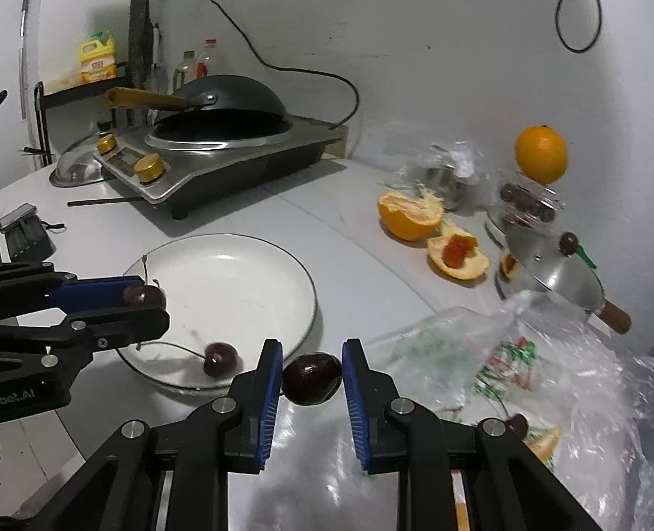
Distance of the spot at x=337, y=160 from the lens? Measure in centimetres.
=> 67.2 centimetres
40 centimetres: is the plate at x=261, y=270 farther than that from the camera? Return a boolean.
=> false
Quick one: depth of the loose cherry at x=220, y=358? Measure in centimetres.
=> 19.9 centimetres
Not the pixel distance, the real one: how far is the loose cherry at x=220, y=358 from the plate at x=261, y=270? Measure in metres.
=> 0.119 metres
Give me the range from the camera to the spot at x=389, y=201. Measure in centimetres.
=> 42.3 centimetres
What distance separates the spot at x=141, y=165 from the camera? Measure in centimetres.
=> 31.4 centimetres
